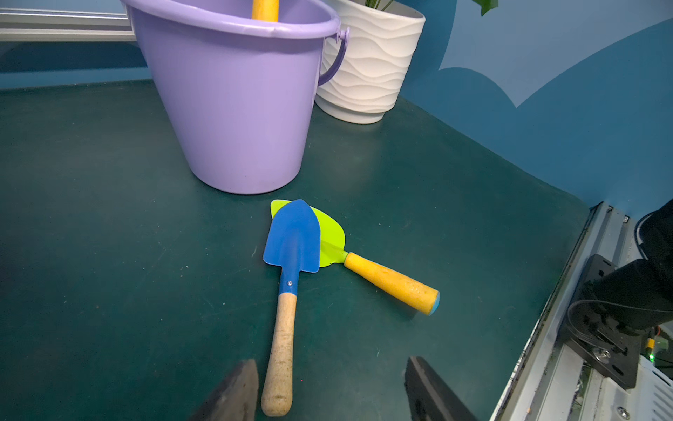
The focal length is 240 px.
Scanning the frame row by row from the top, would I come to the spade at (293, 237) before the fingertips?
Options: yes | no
yes
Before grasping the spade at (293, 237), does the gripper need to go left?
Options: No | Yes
Yes
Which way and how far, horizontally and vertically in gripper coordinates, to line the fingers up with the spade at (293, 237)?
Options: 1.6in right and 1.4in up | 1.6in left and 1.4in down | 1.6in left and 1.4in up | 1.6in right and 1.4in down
1.6in left and 1.4in down
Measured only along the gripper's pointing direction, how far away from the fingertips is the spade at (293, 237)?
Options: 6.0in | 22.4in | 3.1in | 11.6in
6.0in
